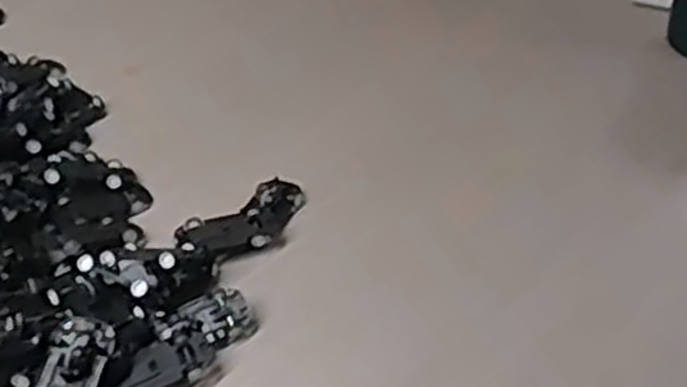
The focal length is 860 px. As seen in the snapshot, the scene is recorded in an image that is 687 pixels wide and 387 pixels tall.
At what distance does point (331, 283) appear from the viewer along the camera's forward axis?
562 mm

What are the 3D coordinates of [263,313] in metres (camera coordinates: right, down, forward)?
(-0.048, 0.075, 0.537)

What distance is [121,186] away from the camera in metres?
0.63

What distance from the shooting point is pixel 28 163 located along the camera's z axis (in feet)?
2.06

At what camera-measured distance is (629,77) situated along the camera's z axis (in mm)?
679

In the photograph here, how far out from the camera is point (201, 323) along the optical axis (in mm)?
521

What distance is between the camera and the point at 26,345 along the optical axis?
49.5 centimetres

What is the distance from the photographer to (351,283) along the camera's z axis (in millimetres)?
566

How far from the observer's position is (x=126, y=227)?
23.56 inches

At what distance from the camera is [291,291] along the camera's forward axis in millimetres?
554
